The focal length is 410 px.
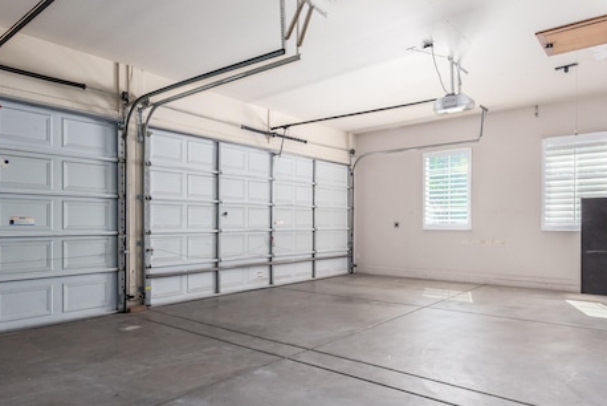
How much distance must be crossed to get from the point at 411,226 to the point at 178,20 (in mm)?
6106

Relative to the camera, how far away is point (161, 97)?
19.4 ft

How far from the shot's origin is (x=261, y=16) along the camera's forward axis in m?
4.20

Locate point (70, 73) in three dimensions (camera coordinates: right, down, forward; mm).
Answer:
(-2786, -1539, 4963)

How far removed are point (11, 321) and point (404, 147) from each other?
7.35 meters

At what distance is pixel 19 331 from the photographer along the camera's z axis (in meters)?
4.36

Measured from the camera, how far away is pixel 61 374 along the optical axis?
3.08m

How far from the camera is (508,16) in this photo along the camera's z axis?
4.17 meters

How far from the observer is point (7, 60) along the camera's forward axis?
4461mm

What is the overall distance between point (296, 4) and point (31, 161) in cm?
334

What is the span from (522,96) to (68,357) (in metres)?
7.21

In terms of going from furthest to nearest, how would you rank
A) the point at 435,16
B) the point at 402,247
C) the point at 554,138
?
1. the point at 402,247
2. the point at 554,138
3. the point at 435,16

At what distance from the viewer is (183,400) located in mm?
2631

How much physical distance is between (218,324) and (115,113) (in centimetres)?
304

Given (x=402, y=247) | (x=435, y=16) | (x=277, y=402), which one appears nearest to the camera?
(x=277, y=402)

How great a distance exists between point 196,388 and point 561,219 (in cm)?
666

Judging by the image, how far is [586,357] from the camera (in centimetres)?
344

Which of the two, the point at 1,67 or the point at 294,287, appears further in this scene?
the point at 294,287

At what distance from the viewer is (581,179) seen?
22.3ft

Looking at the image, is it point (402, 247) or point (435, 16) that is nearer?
point (435, 16)

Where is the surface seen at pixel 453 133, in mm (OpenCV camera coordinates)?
(2974, -1359, 8147)

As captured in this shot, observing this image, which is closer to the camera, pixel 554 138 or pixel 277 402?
pixel 277 402

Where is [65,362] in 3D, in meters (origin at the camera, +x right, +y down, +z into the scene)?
(-1.99, 1.34, 3.35)
